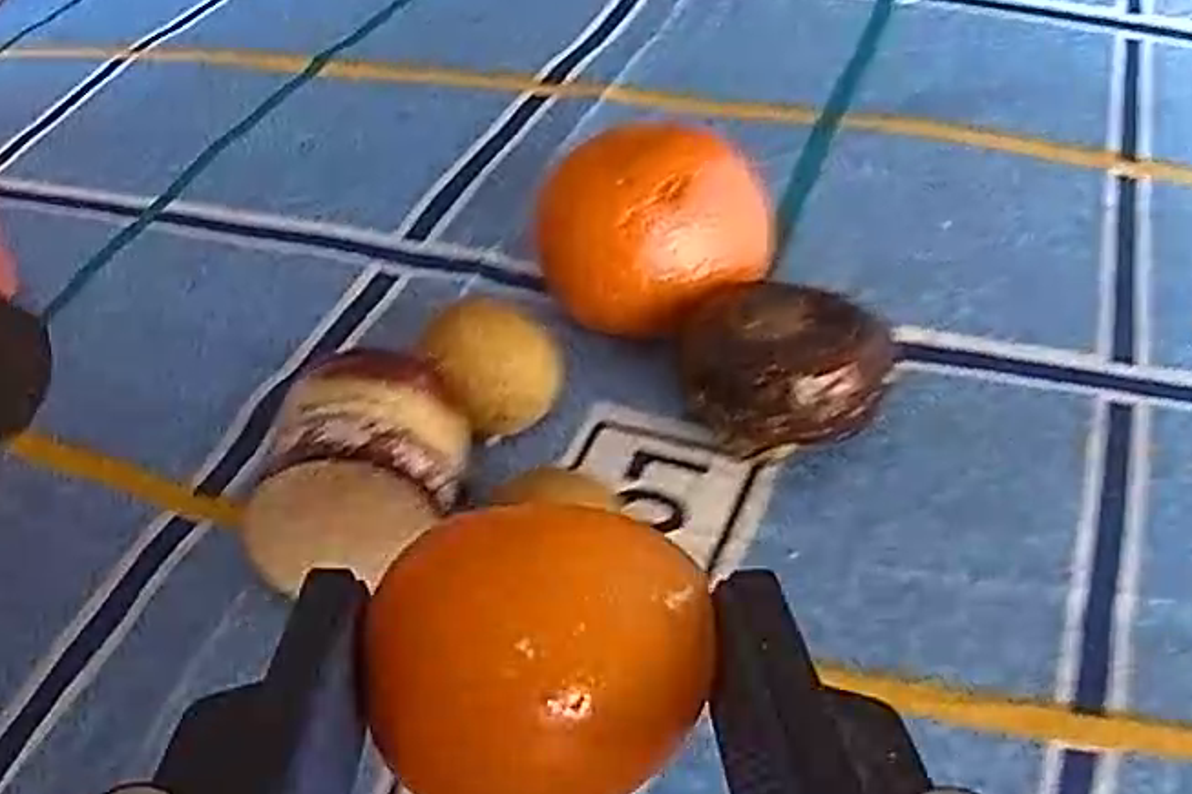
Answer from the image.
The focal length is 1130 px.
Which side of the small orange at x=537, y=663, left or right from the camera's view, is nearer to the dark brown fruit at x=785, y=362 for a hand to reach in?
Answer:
right
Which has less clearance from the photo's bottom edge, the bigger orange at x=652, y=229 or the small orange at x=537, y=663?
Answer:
the small orange
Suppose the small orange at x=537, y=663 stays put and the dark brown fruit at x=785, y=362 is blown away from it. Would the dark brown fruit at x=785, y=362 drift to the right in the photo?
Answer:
yes
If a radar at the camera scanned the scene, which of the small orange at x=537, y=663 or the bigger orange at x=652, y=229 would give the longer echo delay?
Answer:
the bigger orange
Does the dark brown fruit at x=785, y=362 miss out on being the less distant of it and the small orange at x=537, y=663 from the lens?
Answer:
yes
